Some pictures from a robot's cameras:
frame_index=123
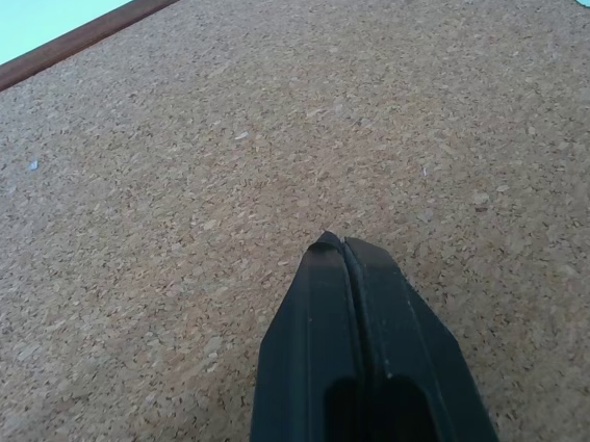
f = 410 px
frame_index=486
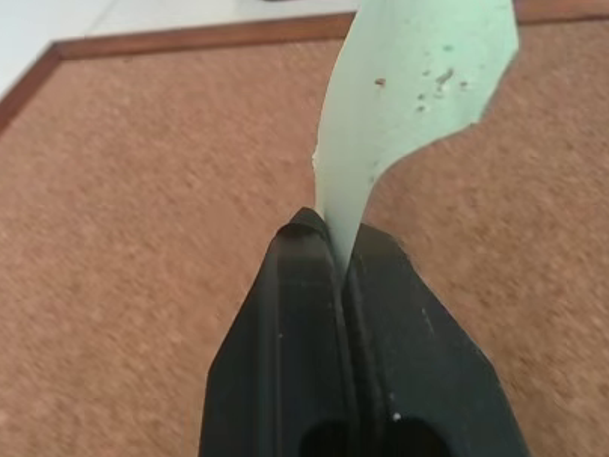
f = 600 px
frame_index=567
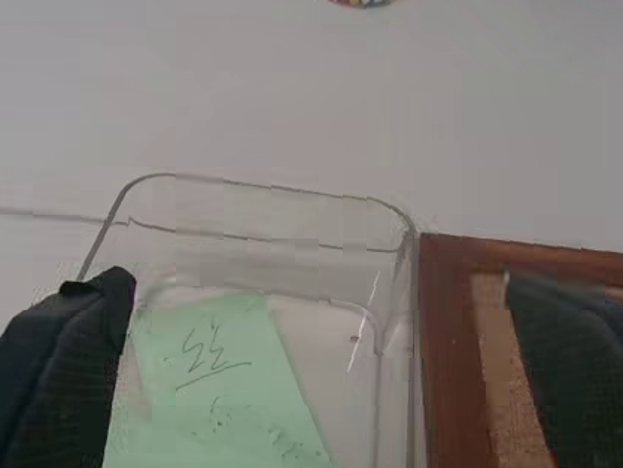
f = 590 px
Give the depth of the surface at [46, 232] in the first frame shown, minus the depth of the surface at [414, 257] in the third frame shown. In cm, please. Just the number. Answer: -13.8
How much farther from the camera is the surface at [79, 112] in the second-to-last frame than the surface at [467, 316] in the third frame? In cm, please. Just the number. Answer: 3.8
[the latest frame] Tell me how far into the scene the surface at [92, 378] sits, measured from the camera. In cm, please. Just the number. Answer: 7.9
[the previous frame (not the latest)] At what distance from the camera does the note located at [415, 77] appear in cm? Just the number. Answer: 8.2
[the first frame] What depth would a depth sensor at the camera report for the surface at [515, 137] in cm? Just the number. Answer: 11.6
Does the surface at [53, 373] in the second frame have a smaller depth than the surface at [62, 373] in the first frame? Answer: no
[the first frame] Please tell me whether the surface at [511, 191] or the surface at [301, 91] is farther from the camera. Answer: surface at [301, 91]
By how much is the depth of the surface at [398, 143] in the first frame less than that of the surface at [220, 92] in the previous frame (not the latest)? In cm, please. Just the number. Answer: 11.6
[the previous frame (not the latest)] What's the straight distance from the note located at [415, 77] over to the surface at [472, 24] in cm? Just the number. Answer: 1.0
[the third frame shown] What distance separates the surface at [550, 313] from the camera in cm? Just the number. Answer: 9.1
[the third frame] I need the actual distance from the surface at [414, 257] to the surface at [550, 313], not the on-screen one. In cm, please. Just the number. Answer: 17.6
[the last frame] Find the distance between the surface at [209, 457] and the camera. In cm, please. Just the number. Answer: 19.4
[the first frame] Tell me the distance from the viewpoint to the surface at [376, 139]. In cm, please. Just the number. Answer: 12.5
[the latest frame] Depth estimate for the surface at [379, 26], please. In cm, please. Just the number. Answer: 41.7
